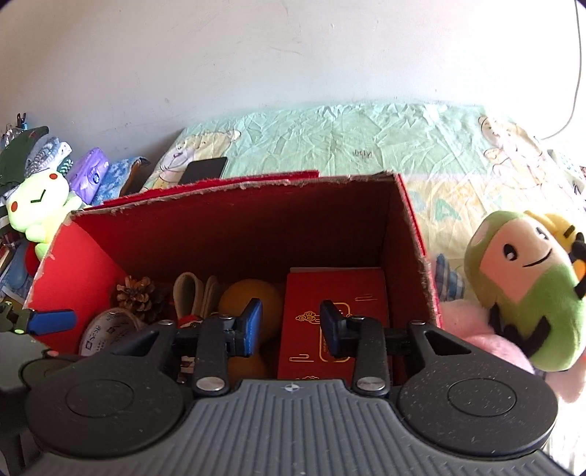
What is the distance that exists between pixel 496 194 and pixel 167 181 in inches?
20.29

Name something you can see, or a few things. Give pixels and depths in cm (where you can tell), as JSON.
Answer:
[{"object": "black phone", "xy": [203, 170], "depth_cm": 40.5}, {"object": "pine cone", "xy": [136, 293], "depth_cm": 24.1}, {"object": "red cardboard box", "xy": [234, 234], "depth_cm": 21.1}, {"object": "red gift box", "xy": [366, 293], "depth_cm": 20.5}, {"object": "green-white plush", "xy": [37, 205]}, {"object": "green bedsheet", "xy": [348, 139], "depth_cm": 42.1}]

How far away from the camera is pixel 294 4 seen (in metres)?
0.36

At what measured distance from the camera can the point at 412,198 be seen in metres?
0.32

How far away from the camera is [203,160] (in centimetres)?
42.9

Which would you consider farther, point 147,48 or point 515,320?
point 147,48

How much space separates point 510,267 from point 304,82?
1.617ft

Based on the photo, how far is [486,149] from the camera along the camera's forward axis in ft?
1.19

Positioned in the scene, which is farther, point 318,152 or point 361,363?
point 318,152

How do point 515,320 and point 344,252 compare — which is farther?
point 344,252

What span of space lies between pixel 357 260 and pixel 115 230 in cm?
22.2

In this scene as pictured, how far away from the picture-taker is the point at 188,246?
22.5cm

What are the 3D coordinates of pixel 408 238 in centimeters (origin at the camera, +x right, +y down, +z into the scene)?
(6.1, 0.0, 13.6)

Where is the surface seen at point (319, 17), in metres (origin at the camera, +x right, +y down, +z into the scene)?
(0.047, -0.399, 0.373)

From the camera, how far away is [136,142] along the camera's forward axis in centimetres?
60.5

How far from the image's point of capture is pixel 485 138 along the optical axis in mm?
382

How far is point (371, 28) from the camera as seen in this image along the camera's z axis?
378 millimetres

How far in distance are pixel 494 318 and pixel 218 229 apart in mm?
213
